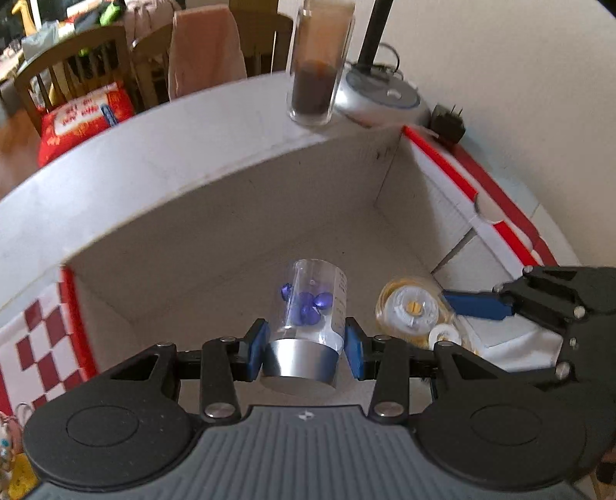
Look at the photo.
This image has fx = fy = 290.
1. Does the camera see point [271, 414] at a greater distance than point [157, 275]?
No.
2. Please report the distance between the lens and point [409, 262]. In centimetres, please. No need to be exact. Digits only.
27
3. For this image, determine the depth of point [120, 127]. In centimetres, please. No need to be exact. Digits only.
32
4. Kindly provide the distance between point [271, 414] and point [176, 260]. In centimetres, please. No need to be exact. Digits only.
16
5. does point [176, 260] exceed 10 cm in distance from the camera
Yes.
6. How far does the camera sit from point [201, 165], in centimetres? No need to be exact. Digits only.
30
